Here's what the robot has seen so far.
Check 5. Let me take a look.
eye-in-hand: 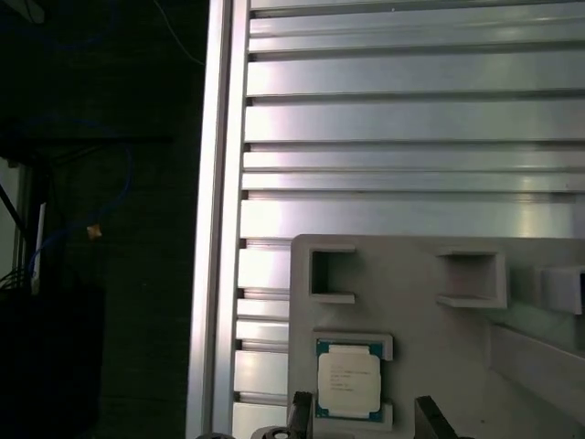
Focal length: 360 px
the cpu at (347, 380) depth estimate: 0.26 m
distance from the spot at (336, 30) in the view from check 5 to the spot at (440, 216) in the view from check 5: 0.17 m
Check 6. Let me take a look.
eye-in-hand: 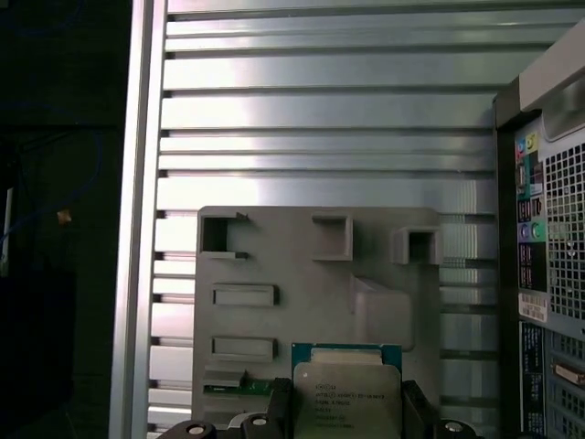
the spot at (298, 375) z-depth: 0.13 m
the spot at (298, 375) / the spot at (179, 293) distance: 0.23 m
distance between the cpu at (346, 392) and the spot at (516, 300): 0.23 m
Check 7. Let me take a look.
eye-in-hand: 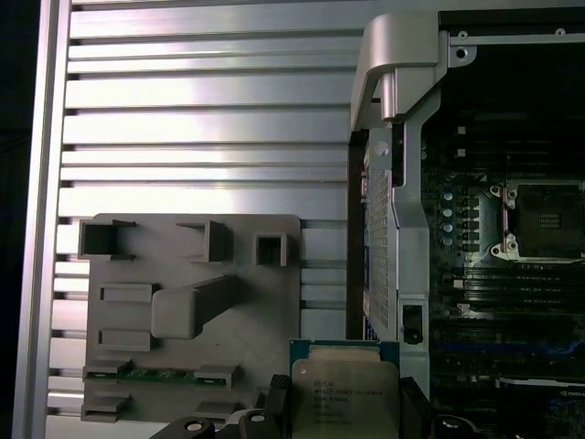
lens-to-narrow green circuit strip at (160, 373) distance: 0.34 m
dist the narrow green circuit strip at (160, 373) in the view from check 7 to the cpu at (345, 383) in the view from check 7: 0.27 m
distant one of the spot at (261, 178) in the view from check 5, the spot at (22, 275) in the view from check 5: The spot at (22, 275) in the view from check 5
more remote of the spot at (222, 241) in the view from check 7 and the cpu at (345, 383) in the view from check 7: The spot at (222, 241) in the view from check 7
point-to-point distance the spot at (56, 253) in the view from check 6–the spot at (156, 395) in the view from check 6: 1.11 m
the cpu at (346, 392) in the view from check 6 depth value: 0.13 m
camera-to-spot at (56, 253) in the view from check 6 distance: 1.21 m
